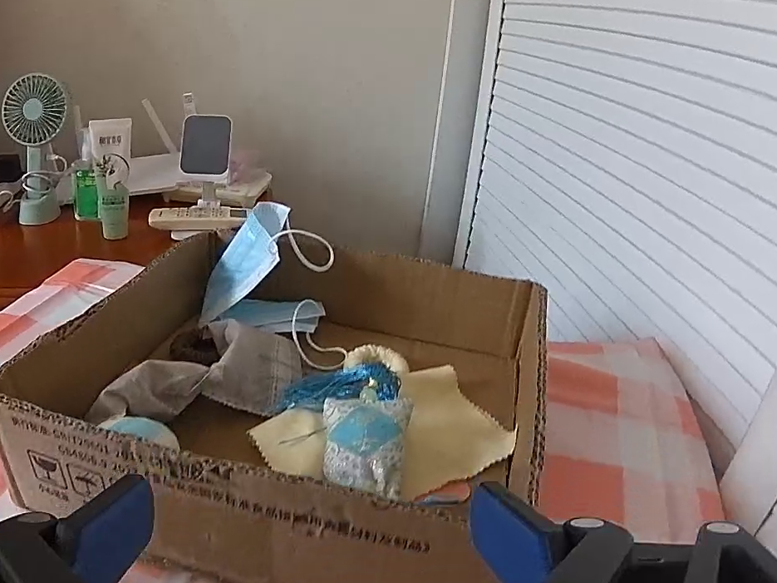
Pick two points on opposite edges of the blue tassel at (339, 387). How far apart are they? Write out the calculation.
Actual size ≈ 6.8 cm
Edge pixels: (281, 396), (399, 378)
Size in the image = √((399 − 281)² + (396 − 378)²) = 119 px
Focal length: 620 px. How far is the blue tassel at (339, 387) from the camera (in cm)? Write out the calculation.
Depth = focal length × actual size / size in the image = 620 × 6.8 / 119 = 35.4 cm
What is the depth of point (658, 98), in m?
0.466
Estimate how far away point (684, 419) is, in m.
0.394
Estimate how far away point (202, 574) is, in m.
0.268
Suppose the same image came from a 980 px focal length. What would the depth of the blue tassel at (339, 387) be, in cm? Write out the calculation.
Depth = focal length × actual size / size in the image = 980 × 6.8 / 119 = 56.0 cm
